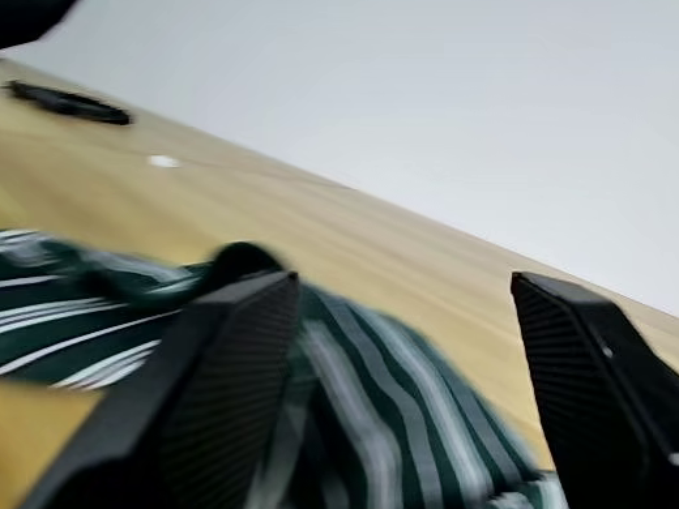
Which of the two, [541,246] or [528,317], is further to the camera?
[541,246]

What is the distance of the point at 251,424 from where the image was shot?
0.079 meters

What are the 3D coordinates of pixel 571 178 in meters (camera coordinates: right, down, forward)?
(0.350, -0.116, 0.580)

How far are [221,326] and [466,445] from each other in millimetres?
145

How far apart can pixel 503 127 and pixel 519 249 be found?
0.657ft

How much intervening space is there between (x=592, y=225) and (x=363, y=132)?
0.408 metres

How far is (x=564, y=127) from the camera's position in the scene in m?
0.572

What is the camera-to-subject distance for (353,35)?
696 mm

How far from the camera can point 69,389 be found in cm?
16.3

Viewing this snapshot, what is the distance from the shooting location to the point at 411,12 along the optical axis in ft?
2.112

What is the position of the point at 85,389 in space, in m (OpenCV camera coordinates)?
(-0.101, 0.054, 0.164)

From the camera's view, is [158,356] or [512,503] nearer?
[158,356]

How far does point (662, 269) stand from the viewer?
1.739 ft

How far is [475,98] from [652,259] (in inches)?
13.85

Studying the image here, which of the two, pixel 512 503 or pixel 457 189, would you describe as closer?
pixel 512 503

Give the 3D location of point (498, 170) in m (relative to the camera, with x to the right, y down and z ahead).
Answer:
(0.260, -0.138, 0.635)

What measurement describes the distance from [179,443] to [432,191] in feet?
2.210

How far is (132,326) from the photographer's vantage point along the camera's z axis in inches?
7.37

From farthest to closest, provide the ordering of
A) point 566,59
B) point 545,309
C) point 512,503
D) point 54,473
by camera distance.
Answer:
point 566,59, point 512,503, point 545,309, point 54,473

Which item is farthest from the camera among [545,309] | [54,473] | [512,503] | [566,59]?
[566,59]

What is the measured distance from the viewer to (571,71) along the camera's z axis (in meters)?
0.554

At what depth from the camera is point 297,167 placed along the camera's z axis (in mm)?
794

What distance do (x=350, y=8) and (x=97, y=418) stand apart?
2.538ft
